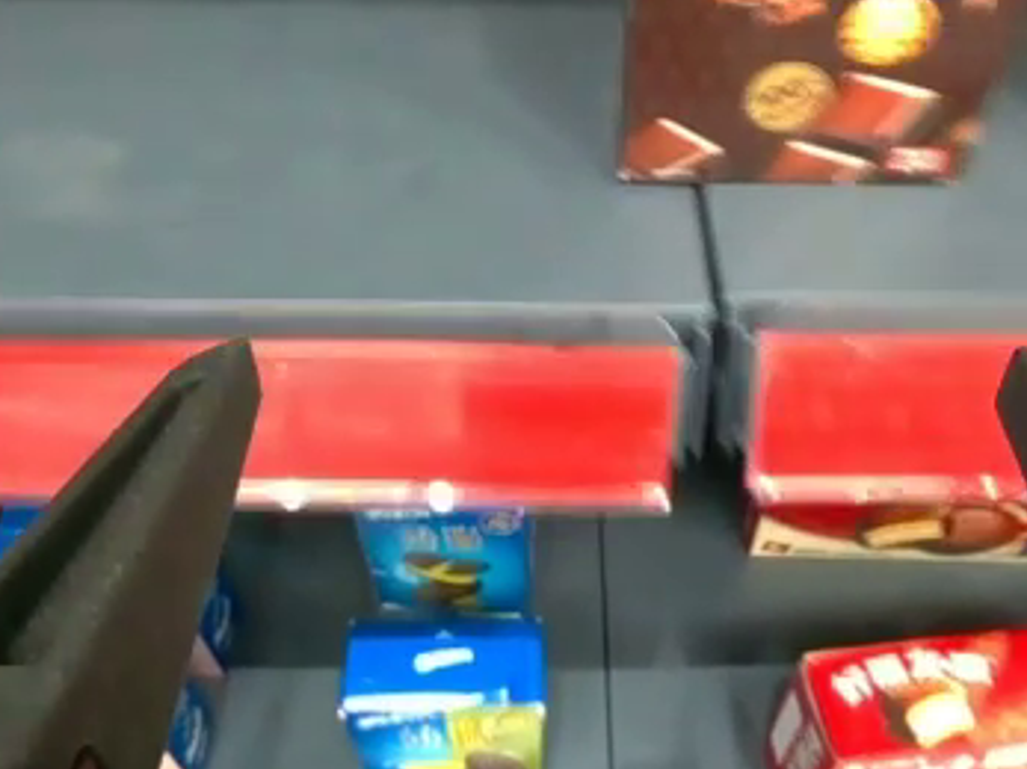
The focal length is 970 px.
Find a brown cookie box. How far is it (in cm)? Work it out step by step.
Position in the image: (827, 22)
Endpoints: (625, 28), (1019, 28)
Apparent size = 1019 - 625 = 394 px
Actual size ≈ 9.1 cm
Distance = focal length × actual size / apparent size = 970 × 9.1 / 394 = 22.4 cm
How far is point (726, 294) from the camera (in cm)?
23.3
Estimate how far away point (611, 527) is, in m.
0.66
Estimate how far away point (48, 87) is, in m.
0.28
